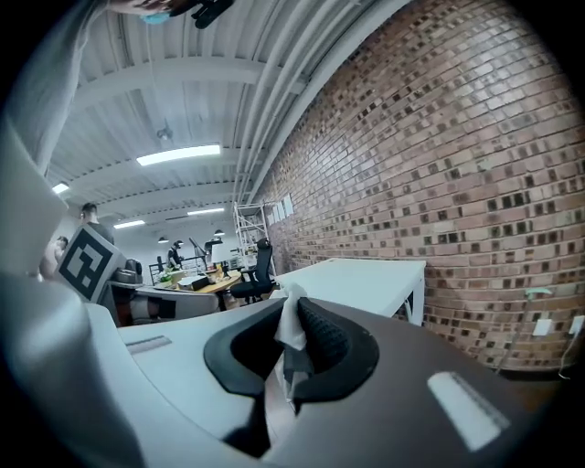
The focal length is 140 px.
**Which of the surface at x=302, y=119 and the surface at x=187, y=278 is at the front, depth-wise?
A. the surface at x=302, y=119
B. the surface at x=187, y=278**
B

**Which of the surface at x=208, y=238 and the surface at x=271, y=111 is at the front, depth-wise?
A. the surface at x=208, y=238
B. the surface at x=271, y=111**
B

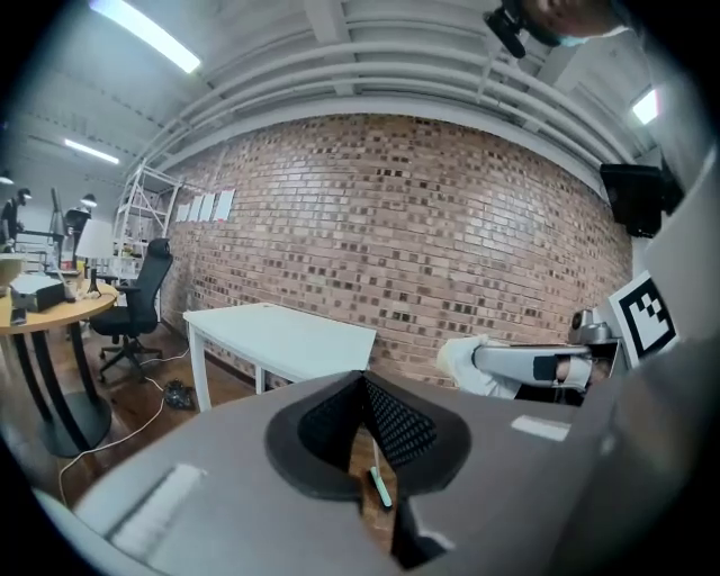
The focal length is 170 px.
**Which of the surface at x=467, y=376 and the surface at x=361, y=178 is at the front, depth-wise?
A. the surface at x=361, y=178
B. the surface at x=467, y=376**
B

